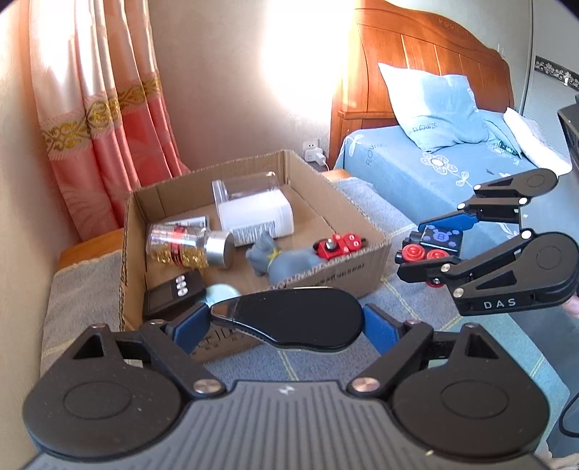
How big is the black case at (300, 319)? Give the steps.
True span: about 8.1 cm
Endpoints: (211, 319), (364, 319)
Span in the image = 364 - 211 = 153 px
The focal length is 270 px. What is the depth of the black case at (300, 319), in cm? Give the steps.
Distance from the camera = focal length * true span / span in the image = 270 * 8.1 / 153 = 14.3 cm
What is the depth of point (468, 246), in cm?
60.3
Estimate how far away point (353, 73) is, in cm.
87.0
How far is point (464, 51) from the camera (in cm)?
102.0
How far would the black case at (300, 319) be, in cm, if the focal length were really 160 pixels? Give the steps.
Distance from the camera = focal length * true span / span in the image = 160 * 8.1 / 153 = 8.5 cm
